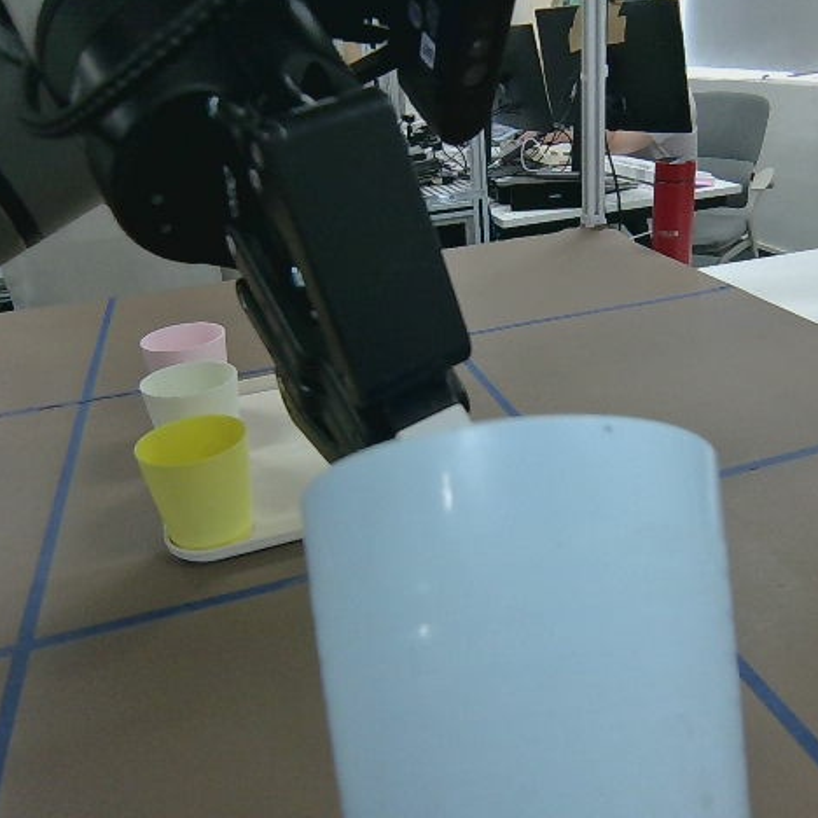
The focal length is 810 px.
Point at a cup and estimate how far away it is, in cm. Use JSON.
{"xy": [519, 574], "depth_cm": 12.7}
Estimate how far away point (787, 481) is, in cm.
63.6
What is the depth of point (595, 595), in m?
0.128
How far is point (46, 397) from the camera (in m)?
0.879
